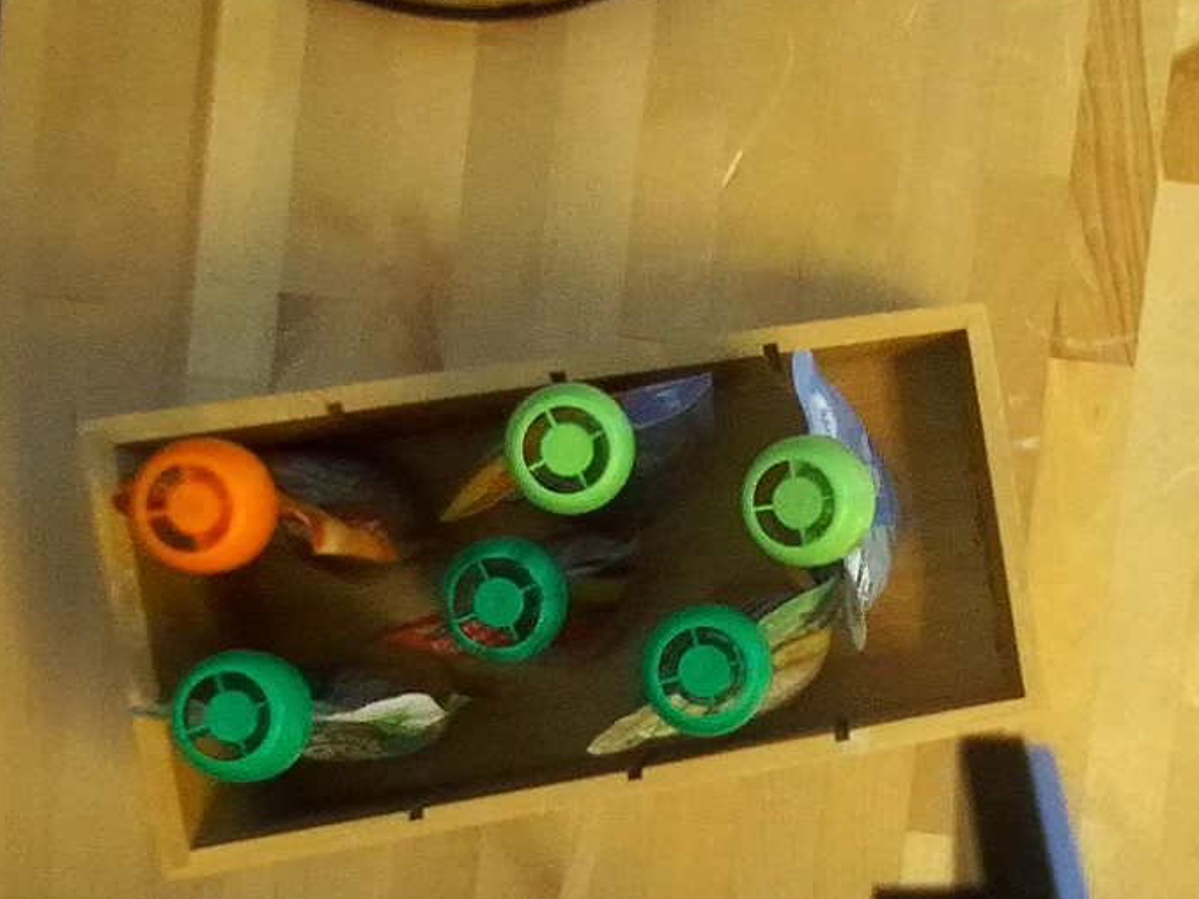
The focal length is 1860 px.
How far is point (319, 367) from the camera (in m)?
0.616
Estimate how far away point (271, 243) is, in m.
0.614
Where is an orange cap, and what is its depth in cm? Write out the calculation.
Position in the image: (204, 503)
Edge pixels: (132, 526), (273, 485)
Apparent span = √((273 − 132)² + (526 − 485)²) = 147 px
Physical span ≈ 3.5 cm
Distance from the camera = focal length × physical span / apparent span = 1860 × 3.5 / 147 = 44.3 cm
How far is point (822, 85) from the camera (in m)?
0.608
